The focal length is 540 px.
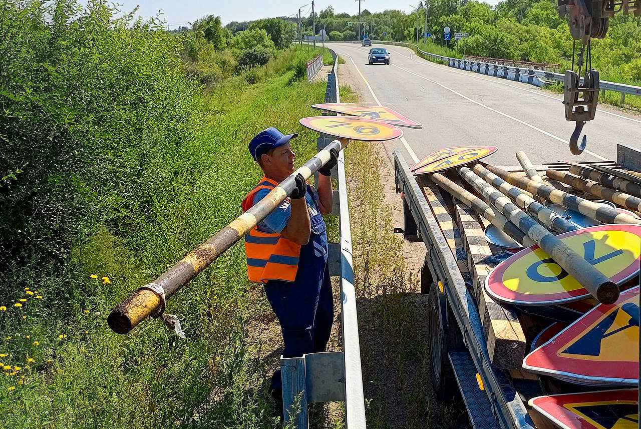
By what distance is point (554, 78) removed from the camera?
24.0 metres

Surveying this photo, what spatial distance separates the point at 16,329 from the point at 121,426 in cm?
246

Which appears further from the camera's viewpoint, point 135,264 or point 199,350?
point 135,264

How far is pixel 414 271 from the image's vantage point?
588 centimetres

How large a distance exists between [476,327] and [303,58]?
4312cm

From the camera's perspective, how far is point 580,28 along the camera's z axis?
14.7ft

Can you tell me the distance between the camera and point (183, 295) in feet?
15.6

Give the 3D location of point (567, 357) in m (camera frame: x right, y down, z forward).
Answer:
(0.94, 0.55, 2.05)

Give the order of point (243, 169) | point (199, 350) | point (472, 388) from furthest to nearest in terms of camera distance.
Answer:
point (243, 169), point (199, 350), point (472, 388)

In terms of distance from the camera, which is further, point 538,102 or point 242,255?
point 538,102

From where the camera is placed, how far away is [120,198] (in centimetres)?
662

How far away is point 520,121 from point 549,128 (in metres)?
1.36

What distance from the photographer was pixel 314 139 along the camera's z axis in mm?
10859

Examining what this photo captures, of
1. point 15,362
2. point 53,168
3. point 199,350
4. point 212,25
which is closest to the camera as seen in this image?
point 199,350

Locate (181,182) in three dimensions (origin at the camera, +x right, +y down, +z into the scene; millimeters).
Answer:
(-2321, -535, 8992)

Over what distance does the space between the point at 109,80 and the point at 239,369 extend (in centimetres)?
544

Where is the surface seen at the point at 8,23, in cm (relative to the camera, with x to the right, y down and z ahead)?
(-349, -214, 603)

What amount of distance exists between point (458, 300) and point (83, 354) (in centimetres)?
316

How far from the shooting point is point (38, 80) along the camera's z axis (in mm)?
6102

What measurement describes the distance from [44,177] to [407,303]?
4273mm

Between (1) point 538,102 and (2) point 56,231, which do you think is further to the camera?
(1) point 538,102

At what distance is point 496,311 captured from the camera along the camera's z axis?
241 centimetres

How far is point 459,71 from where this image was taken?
37500mm
